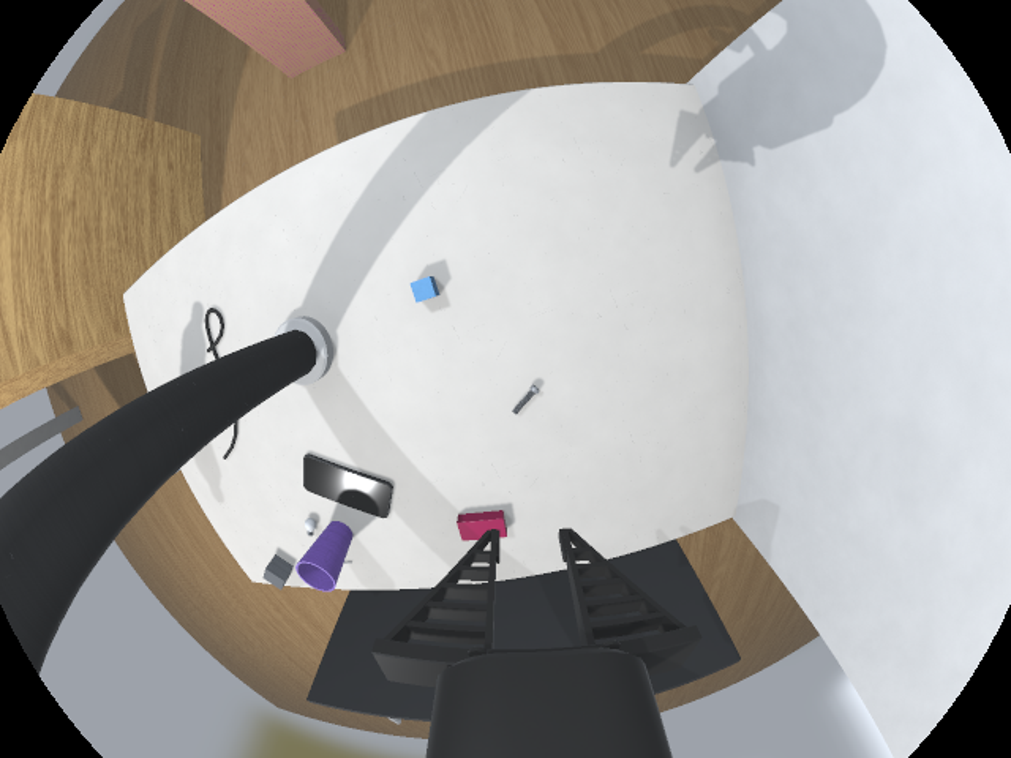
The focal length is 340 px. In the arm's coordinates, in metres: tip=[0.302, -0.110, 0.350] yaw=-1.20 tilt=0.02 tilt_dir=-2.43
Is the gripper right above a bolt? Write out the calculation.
Bolt: pixel (526, 398)
Going straight down, the gripper lands at: (512, 363)
Offset right in the image ≈ 0.016 m
Offset up in the image ≈ -0.041 m
Image right, in the arm's axes = (cos(yaw), sin(yaw)) = (cos(-1.20), sin(-1.20)) = (0.362, -0.932)
Image up, in the arm's axes = (-sin(yaw), cos(yaw)) = (0.932, 0.362)
Move = offset right · image right + offset up · image up = 0.016 · (0.362, -0.932) + (-0.041) · (0.932, 0.362) = (-0.032, -0.030) m
Goal = tip + move = (0.302, -0.110) + (-0.032, -0.030) = (0.270, -0.140) m
Distance to move = √((-0.032)² + (-0.030)²) = 0.044 m
Lined up (within 0.02 m)? 0.044 ≥ 0.02, so no
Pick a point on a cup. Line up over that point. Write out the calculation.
Cup: pixel (326, 558)
Going straight down, the gripper lands at: (512, 363)
Offset right in the image ≈ -0.270 m
Offset up in the image ≈ -0.261 m
Image right, in the arm's axes = (cos(yaw), sin(yaw)) = (cos(-1.20), sin(-1.20)) = (0.362, -0.932)
Image up, in the arm's axes = (-sin(yaw), cos(yaw)) = (0.932, 0.362)
Move = offset right · image right + offset up · image up = -0.270 · (0.362, -0.932) + (-0.261) · (0.932, 0.362) = (-0.341, 0.157) m
Goal = tip + move = (0.302, -0.110) + (-0.341, 0.157) = (-0.039, 0.047) m
Distance to move = √((-0.341)² + 0.157²) = 0.375 m
Lined up already (within 0.02 m)? 0.375 ≥ 0.02, so no
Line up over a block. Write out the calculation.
Block: pixel (424, 289)
Going straight down, the gripper lands at: (512, 363)
Offset right in the image ≈ -0.098 m
Offset up in the image ≈ 0.092 m
Image right, in the arm's axes = (cos(yaw), sin(yaw)) = (cos(-1.20), sin(-1.20)) = (0.362, -0.932)
Image up, in the arm's axes = (-sin(yaw), cos(yaw)) = (0.932, 0.362)
Move = offset right · image right + offset up · image up = -0.098 · (0.362, -0.932) + 0.092 · (0.932, 0.362) = (0.050, 0.125) m
Goal = tip + move = (0.302, -0.110) + (0.050, 0.125) = (0.352, 0.015) m
Distance to move = √(0.050² + 0.125²) = 0.135 m
Lined up already (within 0.02 m)? 0.135 ≥ 0.02, so no
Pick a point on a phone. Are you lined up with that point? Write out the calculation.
Phone: pixel (346, 487)
Going straight down, the gripper lands at: (512, 363)
Offset right in the image ≈ -0.247 m
Offset up in the image ≈ -0.184 m
Image right, in the arm's axes = (cos(yaw), sin(yaw)) = (cos(-1.20), sin(-1.20)) = (0.362, -0.932)
Image up, in the arm's axes = (-sin(yaw), cos(yaw)) = (0.932, 0.362)
Move = offset right · image right + offset up · image up = -0.247 · (0.362, -0.932) + (-0.184) · (0.932, 0.362) = (-0.261, 0.164) m
Goal = tip + move = (0.302, -0.110) + (-0.261, 0.164) = (0.041, 0.054) m
Distance to move = √((-0.261)² + 0.164²) = 0.308 m
Lined up (within 0.02 m)? 0.308 ≥ 0.02, so no
